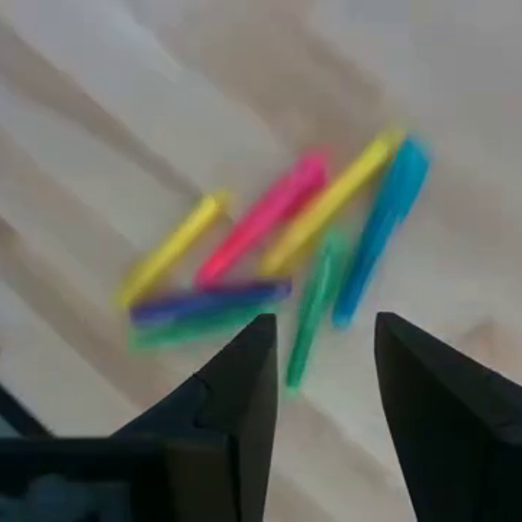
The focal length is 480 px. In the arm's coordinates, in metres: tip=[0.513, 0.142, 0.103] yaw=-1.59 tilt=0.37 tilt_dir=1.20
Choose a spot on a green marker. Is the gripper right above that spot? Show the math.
Green marker: pixel (326, 273)
Going straight down, the gripper lands at: (399, 248)
Error right in the picture ≈ -0.030 m
Error up in the picture ≈ -0.012 m
Picture right, in the arm's axes = (cos(yaw), sin(yaw)) = (cos(-1.59), sin(-1.59)) = (-0.019, -1.000)
Picture up, in the arm's axes = (-sin(yaw), cos(yaw)) = (1.000, -0.019)
Move = error right · picture right + error up · picture up = -0.030 · (-0.019, -1.000) + (-0.012) · (1.000, -0.019) = (-0.011, 0.030) m
Target = tip + move = (0.513, 0.142) + (-0.011, 0.030) = (0.502, 0.172) m
Distance to move = √((-0.011)² + 0.030²) = 0.032 m
Lined up (within 0.02 m)? 0.032 ≥ 0.02, so no
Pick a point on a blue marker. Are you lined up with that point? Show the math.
Blue marker: pixel (403, 181)
Going straight down, the gripper lands at: (399, 248)
Error right in the picture ≈ 0.001 m
Error up in the picture ≈ 0.029 m
Picture right, in the arm's axes = (cos(yaw), sin(yaw)) = (cos(-1.59), sin(-1.59)) = (-0.019, -1.000)
Picture up, in the arm's axes = (-sin(yaw), cos(yaw)) = (1.000, -0.019)
Move = error right · picture right + error up · picture up = 0.001 · (-0.019, -1.000) + 0.029 · (1.000, -0.019) = (0.029, -0.002) m
Target = tip + move = (0.513, 0.142) + (0.029, -0.002) = (0.542, 0.140) m
Distance to move = √(0.029² + (-0.002)²) = 0.029 m
Lined up (within 0.02 m)? 0.029 ≥ 0.02, so no
